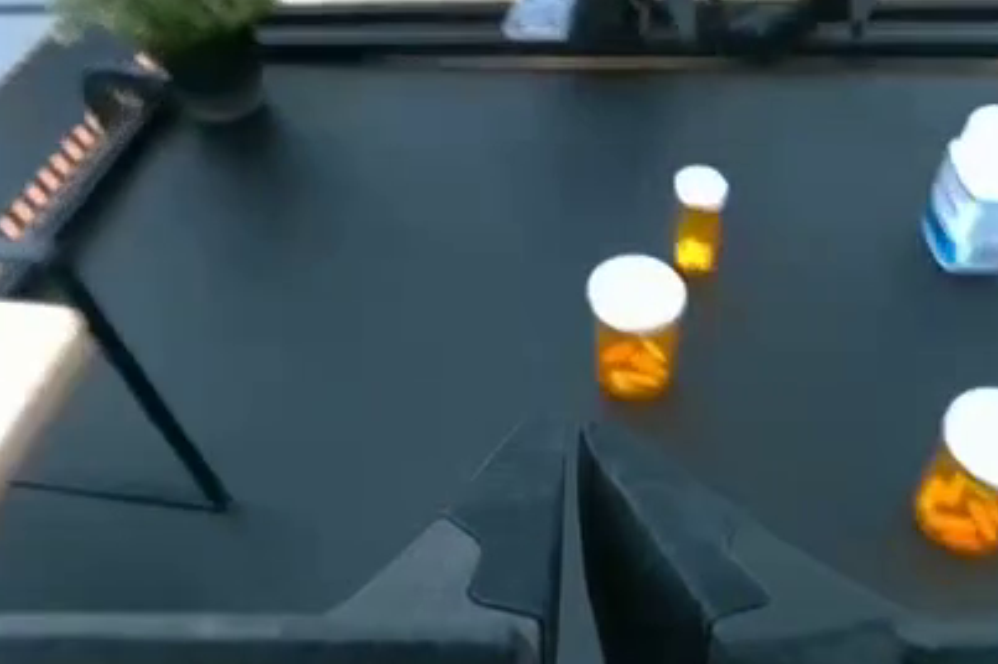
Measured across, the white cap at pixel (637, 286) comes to 1.9 in.
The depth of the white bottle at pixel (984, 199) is 16.9 in.
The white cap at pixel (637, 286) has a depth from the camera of 15.8 in.
